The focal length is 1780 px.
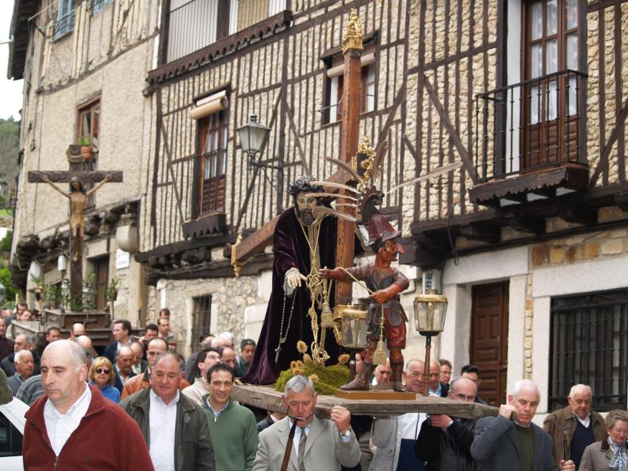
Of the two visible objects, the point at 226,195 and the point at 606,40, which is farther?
the point at 226,195

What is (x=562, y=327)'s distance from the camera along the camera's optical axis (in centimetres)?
1877

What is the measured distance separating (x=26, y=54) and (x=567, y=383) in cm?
2715

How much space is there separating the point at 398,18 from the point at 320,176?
105 inches

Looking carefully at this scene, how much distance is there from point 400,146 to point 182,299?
8.62 metres

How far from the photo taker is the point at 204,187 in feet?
92.9

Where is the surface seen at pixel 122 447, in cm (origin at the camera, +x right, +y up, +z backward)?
(-82, -91, -762)

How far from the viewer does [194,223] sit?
91.0 feet

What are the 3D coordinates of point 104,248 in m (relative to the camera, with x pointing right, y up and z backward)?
(-3.95, -0.24, -33.41)

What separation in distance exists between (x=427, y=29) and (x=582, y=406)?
7.75 m

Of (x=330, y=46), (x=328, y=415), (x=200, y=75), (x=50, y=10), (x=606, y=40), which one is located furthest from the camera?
(x=50, y=10)

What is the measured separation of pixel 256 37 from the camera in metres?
26.6

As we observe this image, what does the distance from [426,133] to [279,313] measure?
8.79m

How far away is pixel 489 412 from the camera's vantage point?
10124 mm

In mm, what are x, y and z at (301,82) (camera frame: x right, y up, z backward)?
(-182, 2169, -25123)

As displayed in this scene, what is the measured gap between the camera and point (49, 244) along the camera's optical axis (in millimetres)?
36793

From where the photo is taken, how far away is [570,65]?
18.9m

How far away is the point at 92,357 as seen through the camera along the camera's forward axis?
56.1ft

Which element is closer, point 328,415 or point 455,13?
point 328,415

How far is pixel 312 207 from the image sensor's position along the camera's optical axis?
11760 mm

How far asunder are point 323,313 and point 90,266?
2384 cm

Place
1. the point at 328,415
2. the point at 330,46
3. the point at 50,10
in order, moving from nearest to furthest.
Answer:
the point at 328,415
the point at 330,46
the point at 50,10

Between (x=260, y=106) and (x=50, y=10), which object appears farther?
(x=50, y=10)
